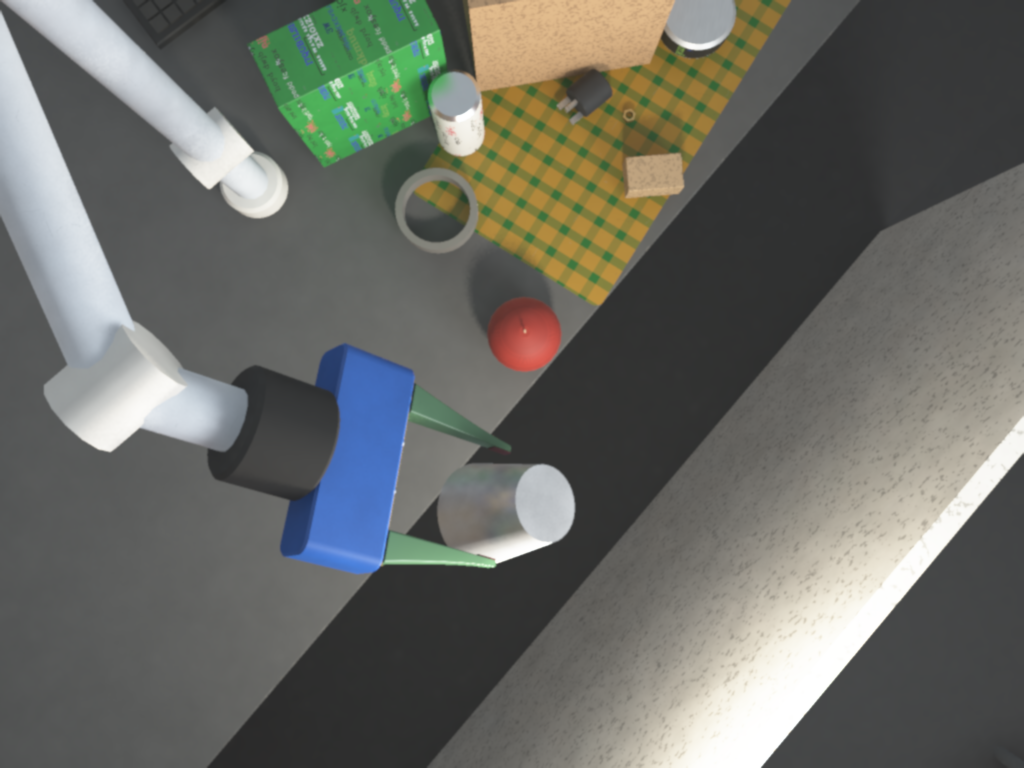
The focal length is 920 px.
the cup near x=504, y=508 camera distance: 65.6 centimeters
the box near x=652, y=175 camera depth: 102.3 centimeters
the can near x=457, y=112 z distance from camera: 92.4 centimeters
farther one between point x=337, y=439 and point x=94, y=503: point x=94, y=503
